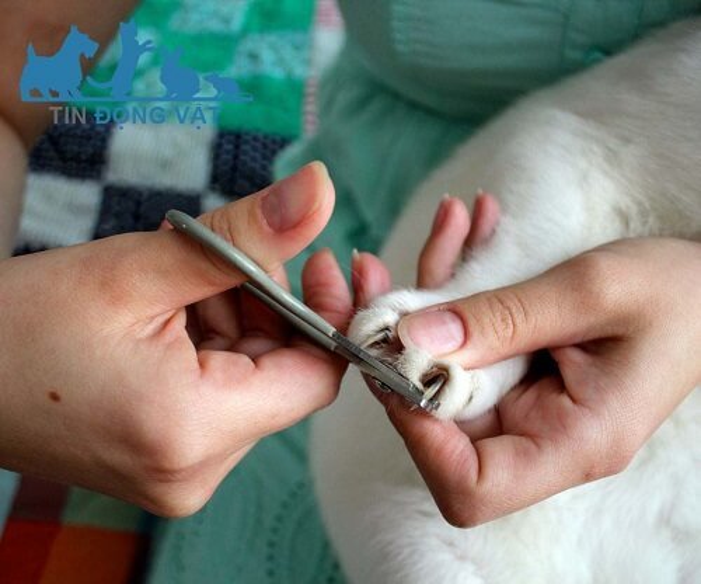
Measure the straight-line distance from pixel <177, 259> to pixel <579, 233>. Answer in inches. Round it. 5
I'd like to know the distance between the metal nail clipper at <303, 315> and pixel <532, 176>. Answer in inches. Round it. 4
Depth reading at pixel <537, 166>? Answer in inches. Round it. 15
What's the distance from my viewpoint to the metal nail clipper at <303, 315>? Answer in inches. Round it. 13
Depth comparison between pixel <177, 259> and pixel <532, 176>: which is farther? pixel <532, 176>
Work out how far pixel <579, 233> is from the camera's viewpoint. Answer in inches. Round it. 15
